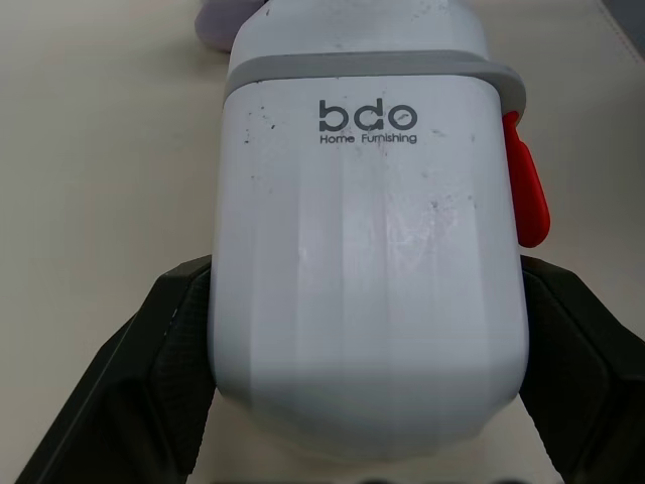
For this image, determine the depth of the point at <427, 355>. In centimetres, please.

6.3 centimetres

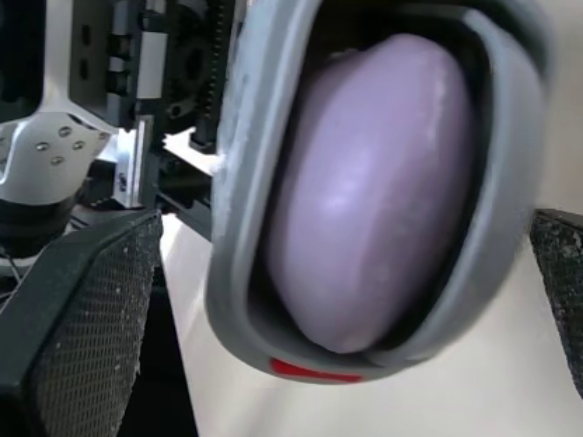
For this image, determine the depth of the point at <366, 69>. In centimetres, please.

7.1 centimetres

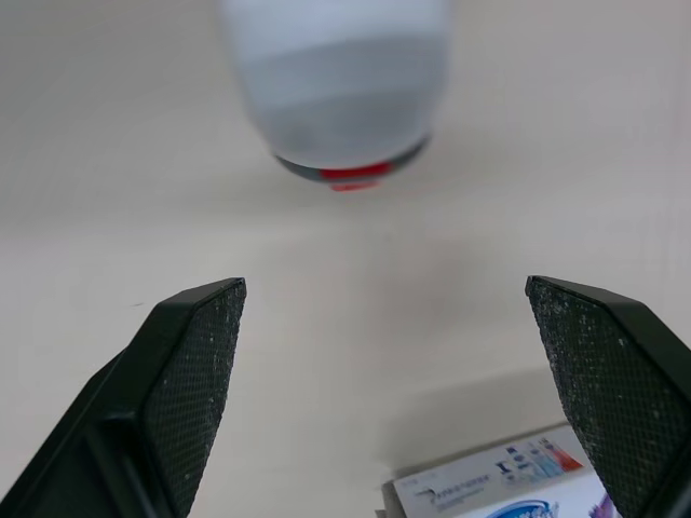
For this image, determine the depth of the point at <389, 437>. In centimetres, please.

18.4 centimetres

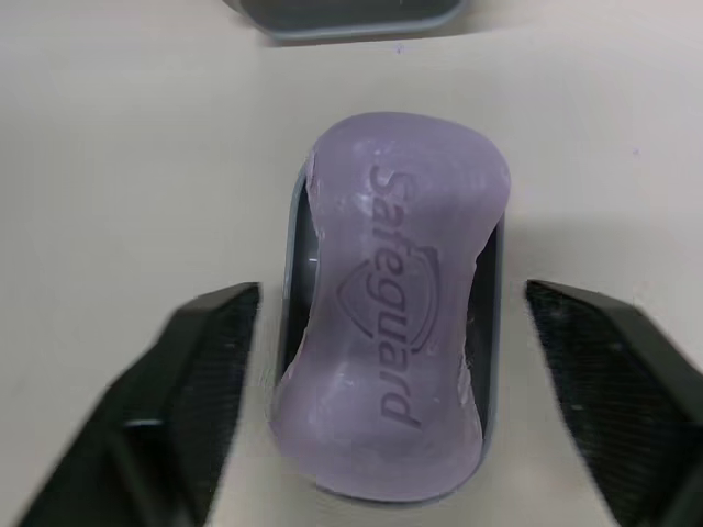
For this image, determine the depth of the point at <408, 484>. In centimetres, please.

7.6 centimetres

